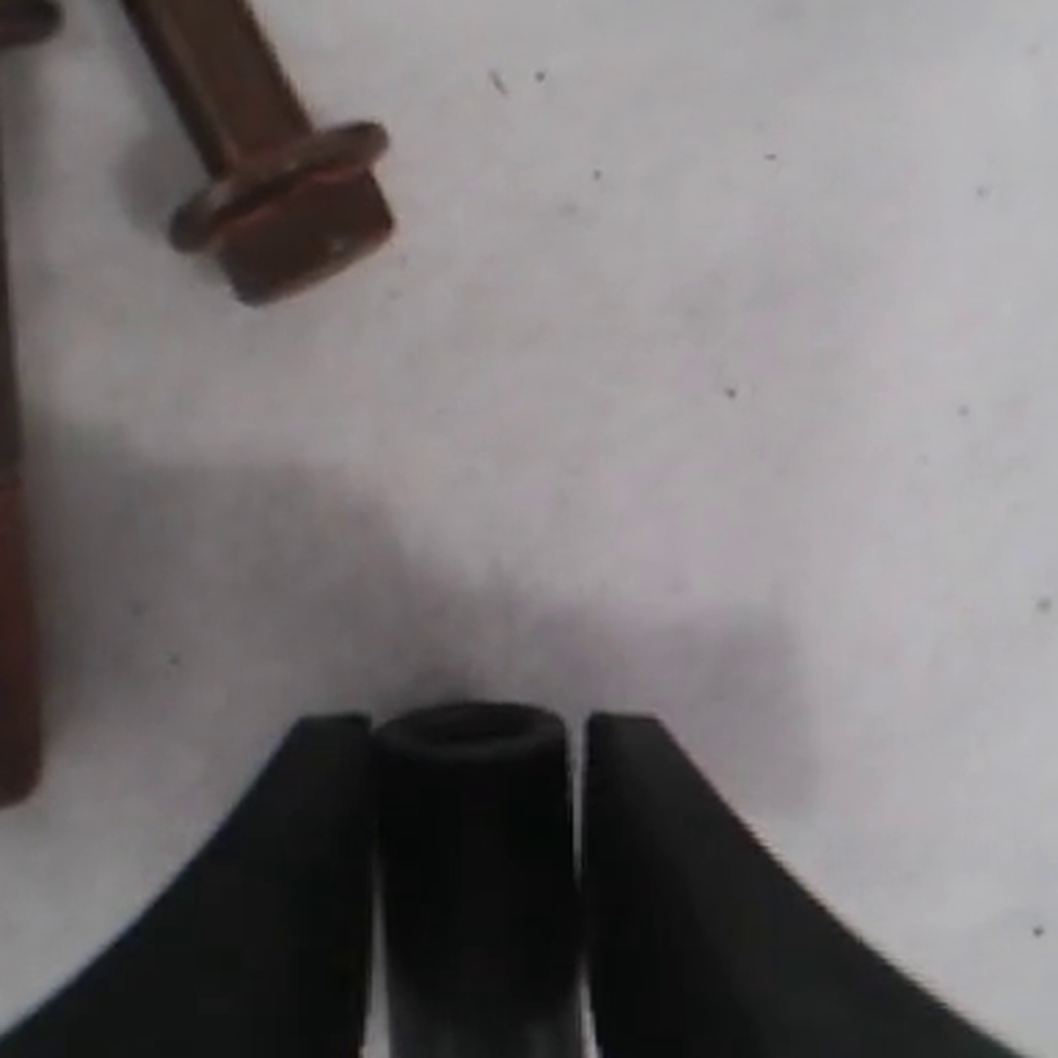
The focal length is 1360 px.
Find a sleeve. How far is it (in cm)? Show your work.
Location: (478, 951)
Edges: (383, 928), (581, 914)
Size in the image = √((581 - 383)² + (928 - 914)²) = 198 px
Actual size ≈ 1.6 cm
Distance = focal length · actual size / size in the image = 1360 · 1.6 / 198 = 11.0 cm
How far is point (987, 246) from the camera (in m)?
0.13
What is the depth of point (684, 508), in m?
0.12
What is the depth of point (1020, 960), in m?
0.13
